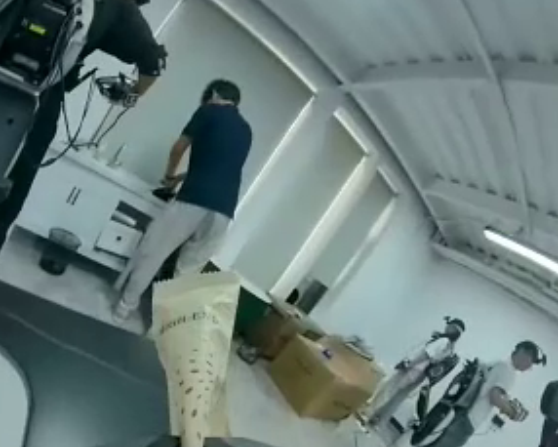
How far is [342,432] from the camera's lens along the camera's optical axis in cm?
244.2

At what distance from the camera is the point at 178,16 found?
2388 mm

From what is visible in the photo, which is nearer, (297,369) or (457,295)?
(297,369)

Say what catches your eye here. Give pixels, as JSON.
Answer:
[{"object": "flat tan tube", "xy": [194, 377]}]

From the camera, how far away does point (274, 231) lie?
11.339 ft

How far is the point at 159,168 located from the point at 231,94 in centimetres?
110.2

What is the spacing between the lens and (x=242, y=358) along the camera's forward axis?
2.497 metres

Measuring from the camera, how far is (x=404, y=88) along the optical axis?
2903 millimetres

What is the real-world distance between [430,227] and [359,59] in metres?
2.778

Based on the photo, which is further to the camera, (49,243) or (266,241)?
(266,241)

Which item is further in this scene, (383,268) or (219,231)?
(383,268)

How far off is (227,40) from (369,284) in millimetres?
3528

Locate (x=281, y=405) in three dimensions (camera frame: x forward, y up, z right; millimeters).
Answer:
(2178, -1474, 93)

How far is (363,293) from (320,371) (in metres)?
2.207

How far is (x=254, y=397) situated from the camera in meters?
1.997

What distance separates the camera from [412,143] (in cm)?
363.2

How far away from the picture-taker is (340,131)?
3.535 m

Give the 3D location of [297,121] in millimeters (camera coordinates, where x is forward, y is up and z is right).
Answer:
(3238, 1076, 218)
